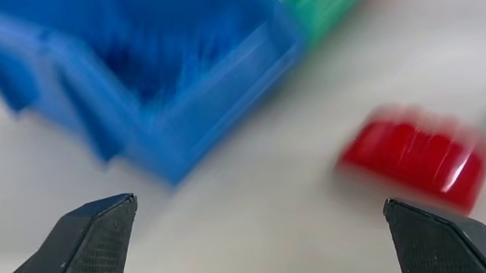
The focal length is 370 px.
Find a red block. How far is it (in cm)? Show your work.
Location: (419, 155)
Endpoints: (360, 131), (484, 177)
Apparent size = √((484 − 360)² + (177 − 131)²) = 132 px
Physical size ≈ 5.6 cm
Depth = focal length × physical size ÷ apparent size = 370 × 5.6 ÷ 132 = 15.7 cm
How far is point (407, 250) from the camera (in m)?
0.090
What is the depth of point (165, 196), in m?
0.177
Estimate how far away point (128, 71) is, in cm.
24.2
